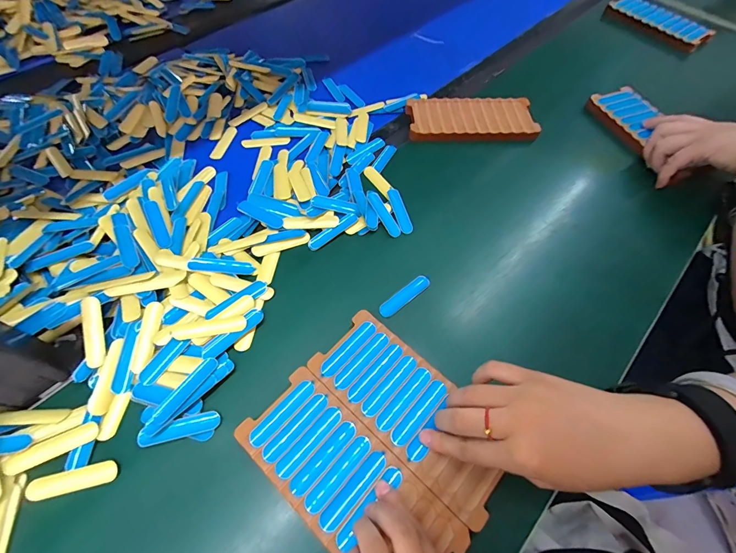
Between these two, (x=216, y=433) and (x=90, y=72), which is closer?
(x=216, y=433)

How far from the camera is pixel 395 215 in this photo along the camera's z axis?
40.1cm

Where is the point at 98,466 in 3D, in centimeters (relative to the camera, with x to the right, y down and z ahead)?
(-21.1, 14.9, 27.4)

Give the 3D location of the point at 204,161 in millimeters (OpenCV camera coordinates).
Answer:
(-207, -146, 444)

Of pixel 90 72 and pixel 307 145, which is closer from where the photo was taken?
pixel 307 145

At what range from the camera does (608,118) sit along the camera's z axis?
505 millimetres

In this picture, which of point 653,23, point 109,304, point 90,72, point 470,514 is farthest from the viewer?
point 653,23

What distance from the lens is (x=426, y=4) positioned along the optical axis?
75.4cm

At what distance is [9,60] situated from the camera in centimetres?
56.0

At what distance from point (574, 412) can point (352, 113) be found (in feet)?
1.47

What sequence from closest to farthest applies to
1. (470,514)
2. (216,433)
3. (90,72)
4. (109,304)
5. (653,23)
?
(470,514) → (216,433) → (109,304) → (90,72) → (653,23)

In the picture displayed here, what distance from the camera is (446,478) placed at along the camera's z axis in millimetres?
261

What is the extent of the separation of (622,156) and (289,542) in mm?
587

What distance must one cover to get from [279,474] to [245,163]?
1.167 feet

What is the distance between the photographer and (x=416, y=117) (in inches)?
18.90

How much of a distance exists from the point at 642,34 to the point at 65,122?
98.5cm

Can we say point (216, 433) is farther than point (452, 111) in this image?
No

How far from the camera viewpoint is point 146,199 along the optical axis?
381mm

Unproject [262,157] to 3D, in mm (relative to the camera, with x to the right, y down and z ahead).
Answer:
(-136, -153, 451)

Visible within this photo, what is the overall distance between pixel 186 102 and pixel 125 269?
0.28 m

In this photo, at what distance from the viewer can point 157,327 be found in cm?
31.8

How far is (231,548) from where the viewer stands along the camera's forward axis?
0.25m

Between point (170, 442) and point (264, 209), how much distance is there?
0.24 m
